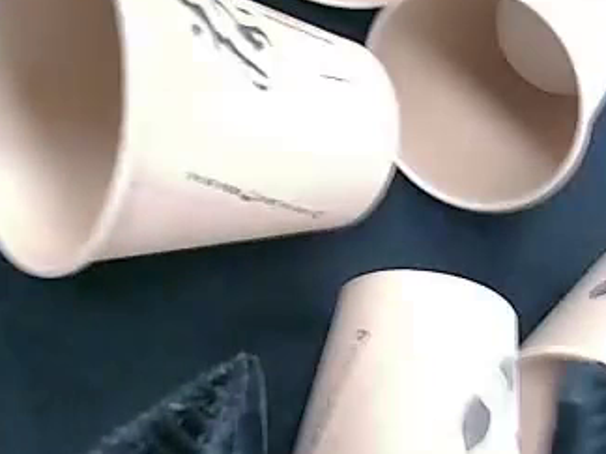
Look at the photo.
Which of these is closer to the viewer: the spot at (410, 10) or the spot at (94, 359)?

the spot at (94, 359)

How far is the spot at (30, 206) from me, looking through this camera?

0.210 meters

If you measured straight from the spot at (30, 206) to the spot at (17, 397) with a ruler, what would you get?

0.047 meters

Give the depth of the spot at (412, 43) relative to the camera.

0.288 meters

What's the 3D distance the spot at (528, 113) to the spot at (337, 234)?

0.090 meters

